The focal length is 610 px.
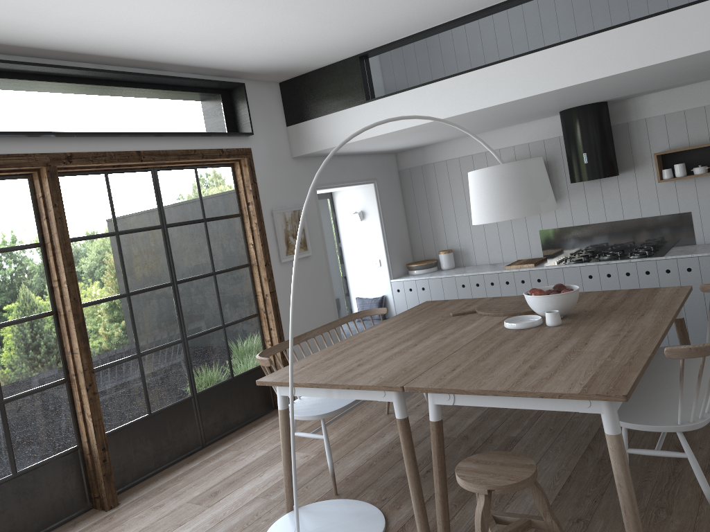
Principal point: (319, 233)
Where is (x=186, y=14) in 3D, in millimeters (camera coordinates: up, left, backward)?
(1249, 767, -3501)

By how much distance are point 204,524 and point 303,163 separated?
10.8 ft

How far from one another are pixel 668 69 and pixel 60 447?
4653 millimetres

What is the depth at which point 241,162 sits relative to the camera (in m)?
5.19

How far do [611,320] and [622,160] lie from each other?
292 centimetres

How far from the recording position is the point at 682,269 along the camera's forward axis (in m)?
5.02

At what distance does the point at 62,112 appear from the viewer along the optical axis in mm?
4019

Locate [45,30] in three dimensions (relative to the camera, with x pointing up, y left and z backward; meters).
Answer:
(1.11, 1.51, -3.36)

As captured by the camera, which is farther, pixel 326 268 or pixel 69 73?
pixel 326 268

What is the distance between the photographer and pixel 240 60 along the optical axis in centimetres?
465

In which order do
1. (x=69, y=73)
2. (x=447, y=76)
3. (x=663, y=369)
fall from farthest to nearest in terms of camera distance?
(x=447, y=76) → (x=69, y=73) → (x=663, y=369)

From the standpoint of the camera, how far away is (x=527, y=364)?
2.80m

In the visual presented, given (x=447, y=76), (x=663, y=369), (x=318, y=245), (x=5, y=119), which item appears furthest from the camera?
(x=318, y=245)

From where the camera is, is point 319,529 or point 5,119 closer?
point 319,529

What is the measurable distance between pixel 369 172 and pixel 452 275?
1413 mm

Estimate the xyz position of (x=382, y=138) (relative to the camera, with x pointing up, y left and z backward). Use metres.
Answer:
(0.83, -0.55, -5.37)

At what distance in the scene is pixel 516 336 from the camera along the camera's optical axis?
131 inches

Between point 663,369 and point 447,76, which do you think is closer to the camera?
point 663,369

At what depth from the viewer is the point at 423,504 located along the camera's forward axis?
287 cm

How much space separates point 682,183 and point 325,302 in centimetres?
336

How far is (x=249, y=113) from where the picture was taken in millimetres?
5166

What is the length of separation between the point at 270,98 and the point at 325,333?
87.3 inches

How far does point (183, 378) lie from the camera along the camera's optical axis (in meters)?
4.55
